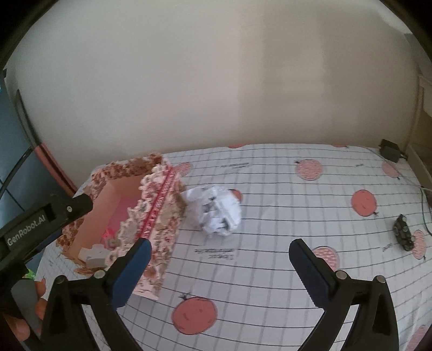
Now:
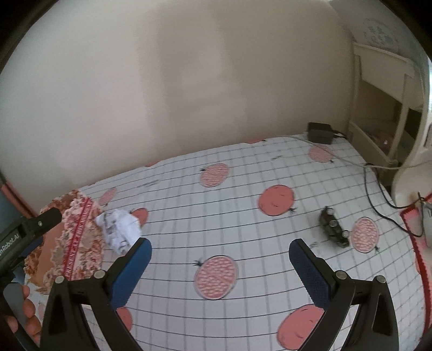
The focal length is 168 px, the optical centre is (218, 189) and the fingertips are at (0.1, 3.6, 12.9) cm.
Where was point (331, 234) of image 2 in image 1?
[403, 237]
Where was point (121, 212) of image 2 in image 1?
[221, 189]
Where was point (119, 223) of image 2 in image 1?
[219, 201]
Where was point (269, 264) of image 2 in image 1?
[362, 257]
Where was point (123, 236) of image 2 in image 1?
[224, 217]
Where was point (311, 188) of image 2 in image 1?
[387, 198]
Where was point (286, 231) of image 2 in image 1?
[373, 230]
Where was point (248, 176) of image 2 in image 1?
[340, 177]
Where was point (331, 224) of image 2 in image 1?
[404, 230]
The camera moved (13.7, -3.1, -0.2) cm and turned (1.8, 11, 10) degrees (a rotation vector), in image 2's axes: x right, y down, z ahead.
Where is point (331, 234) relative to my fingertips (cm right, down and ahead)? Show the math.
In image 1: (403, 237)
Lens distortion: large, but it mostly cancels out here
Corrected for the turn = (403, 237) rotated by (-1.8, -11, -10) degrees = (349, 209)
Disparity in y = 209 − 234 = -25 px
Pixels from centre = 209 − 189 = 20 px
Depth = (focal length × move down − pixels from centre × move ahead) / disparity = (168 × (-3.1) − 20 × (-0.2)) / (-25) = (-520.8 − (-4)) / (-25) = -516.8 / (-25) = 20.7 cm
Right of the camera ≈ 17.3 cm
Down from the camera ≈ 6.9 cm
Offset = (right, down, depth) − fingertips = (17.3, 6.9, 20.7) − (0.1, 3.6, 12.9) = (17.2, 3.3, 7.8) cm
If I closed now, would that point be between the fingertips? no
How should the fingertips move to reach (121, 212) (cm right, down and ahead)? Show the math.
In image 1: (221, 189)
Lens distortion: too large to triangulate
Depth ≈ 27.6 cm
Right of the camera ≈ -18.2 cm
Down from the camera ≈ 4.3 cm
Offset = (right, down, depth) − fingertips = (-18.2, 4.3, 27.6) − (0.1, 3.6, 12.9) = (-18.3, 0.7, 14.7) cm
If I closed now, would that point be between the fingertips? no
